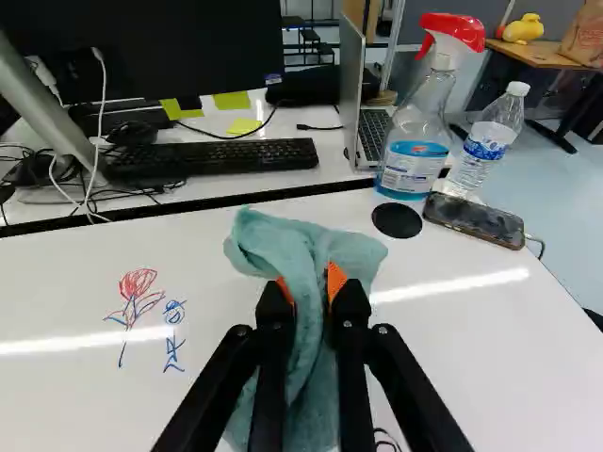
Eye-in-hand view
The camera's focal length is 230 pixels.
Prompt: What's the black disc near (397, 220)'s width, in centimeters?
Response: Just about 9 cm.

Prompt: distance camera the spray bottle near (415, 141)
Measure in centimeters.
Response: The depth is 36 cm.

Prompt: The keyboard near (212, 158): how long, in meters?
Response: Around 0.44 m long.

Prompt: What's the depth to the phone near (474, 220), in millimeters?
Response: The phone near (474, 220) sits about 398 mm away.

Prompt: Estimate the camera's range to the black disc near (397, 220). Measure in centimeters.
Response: Looks like 41 cm.

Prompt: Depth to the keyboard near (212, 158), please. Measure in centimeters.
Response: I'd estimate 48 cm.

